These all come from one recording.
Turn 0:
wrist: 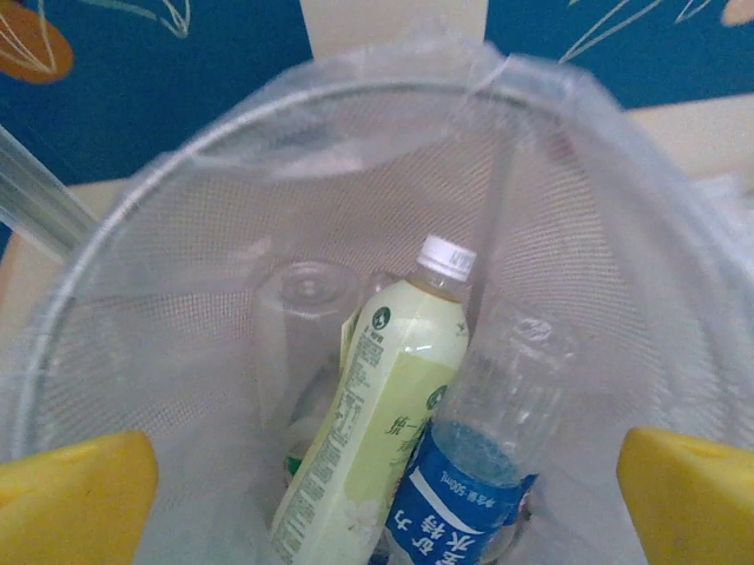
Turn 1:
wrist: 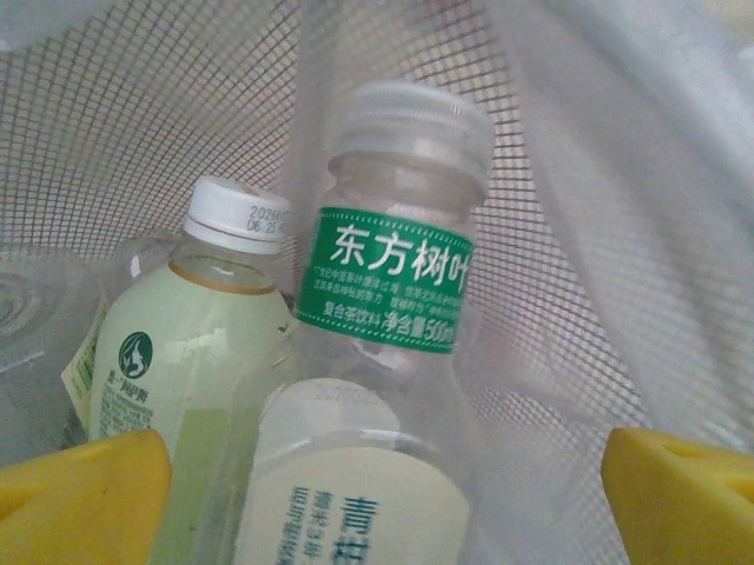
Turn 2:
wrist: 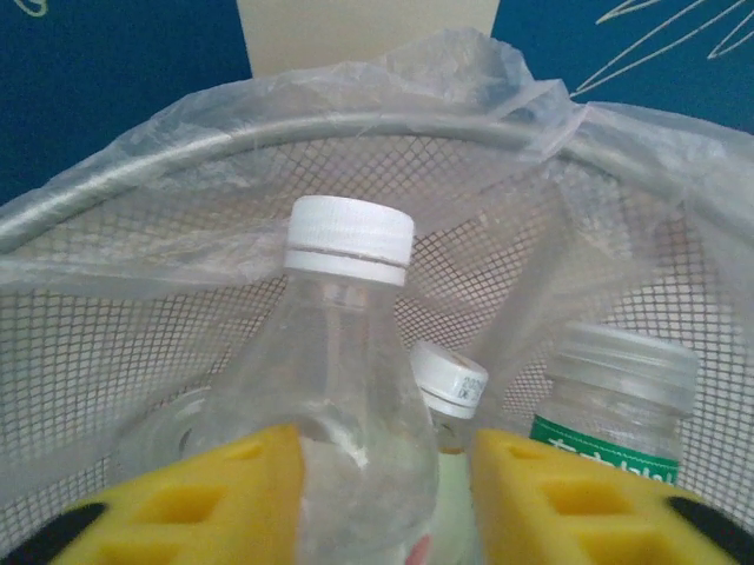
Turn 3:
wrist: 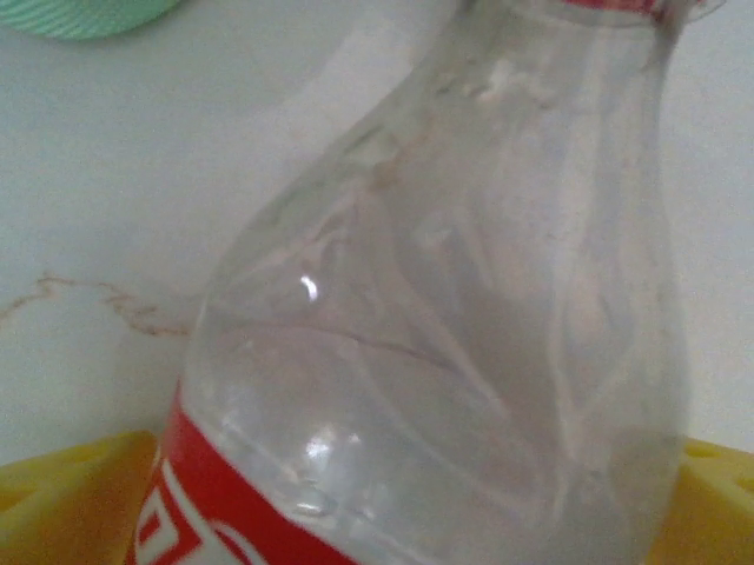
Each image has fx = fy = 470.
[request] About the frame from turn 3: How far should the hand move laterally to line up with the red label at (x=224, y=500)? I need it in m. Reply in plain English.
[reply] To line the gripper up with the red label at (x=224, y=500), it needs to move 0.023 m to the left.
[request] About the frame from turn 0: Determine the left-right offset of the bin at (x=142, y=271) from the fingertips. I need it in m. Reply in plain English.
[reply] Measured sideways from the fingers, the position of the bin at (x=142, y=271) is 0.113 m to the left.
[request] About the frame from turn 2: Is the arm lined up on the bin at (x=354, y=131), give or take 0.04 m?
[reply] No
